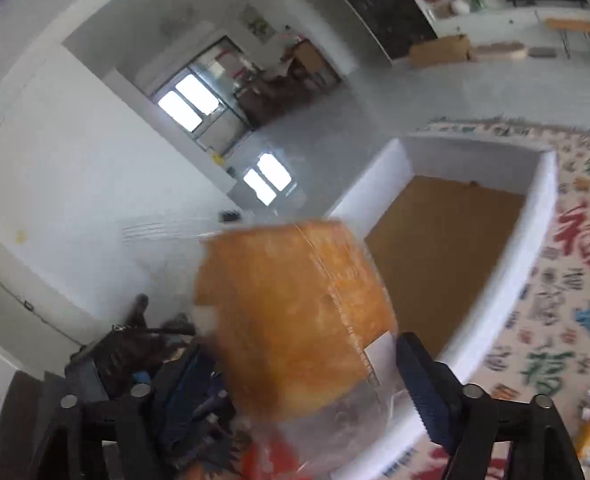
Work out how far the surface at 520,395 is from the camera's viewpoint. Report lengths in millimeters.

180 millimeters

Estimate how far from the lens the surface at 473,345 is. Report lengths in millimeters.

191 millimeters

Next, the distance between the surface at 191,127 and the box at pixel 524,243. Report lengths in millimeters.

4593 millimeters

